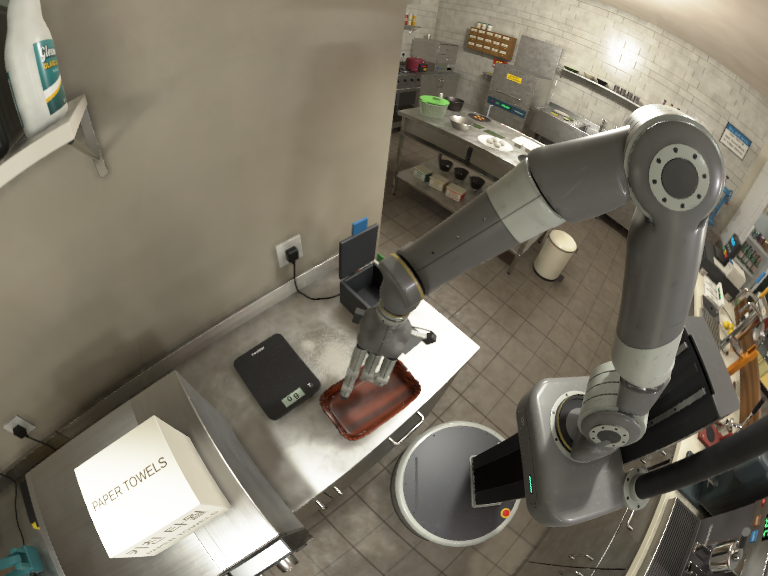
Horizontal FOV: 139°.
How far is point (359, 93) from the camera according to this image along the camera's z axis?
2.280ft

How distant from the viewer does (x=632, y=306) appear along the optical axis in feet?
0.894

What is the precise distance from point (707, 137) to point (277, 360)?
93.7 cm

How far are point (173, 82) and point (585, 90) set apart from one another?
4392 mm

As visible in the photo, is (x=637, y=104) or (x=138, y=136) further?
(x=637, y=104)

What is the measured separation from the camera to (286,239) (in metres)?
0.853

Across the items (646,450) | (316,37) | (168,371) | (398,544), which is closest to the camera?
(646,450)

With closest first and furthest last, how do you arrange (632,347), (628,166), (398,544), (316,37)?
(628,166) → (632,347) → (316,37) → (398,544)

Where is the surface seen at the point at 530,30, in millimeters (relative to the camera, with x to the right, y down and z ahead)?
(1941, -3411, 2874)

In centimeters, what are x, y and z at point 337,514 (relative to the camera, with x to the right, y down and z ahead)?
(-22.2, 108.1, 122.7)

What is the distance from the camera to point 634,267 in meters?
0.253

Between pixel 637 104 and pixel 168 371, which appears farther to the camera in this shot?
pixel 637 104

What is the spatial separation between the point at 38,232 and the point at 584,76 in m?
4.725

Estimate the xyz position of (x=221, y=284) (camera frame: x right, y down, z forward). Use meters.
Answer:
(-0.436, -0.009, 0.770)

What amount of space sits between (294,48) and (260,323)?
2.476ft

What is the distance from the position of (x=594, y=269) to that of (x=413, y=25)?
4.004 m

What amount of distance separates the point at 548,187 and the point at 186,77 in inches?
23.30

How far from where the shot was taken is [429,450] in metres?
1.248

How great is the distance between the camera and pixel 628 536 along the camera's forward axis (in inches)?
23.25

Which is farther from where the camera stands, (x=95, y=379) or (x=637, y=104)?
(x=637, y=104)

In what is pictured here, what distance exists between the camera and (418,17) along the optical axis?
3.470 meters

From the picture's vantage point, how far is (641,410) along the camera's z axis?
31.3 cm

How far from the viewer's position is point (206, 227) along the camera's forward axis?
635 millimetres
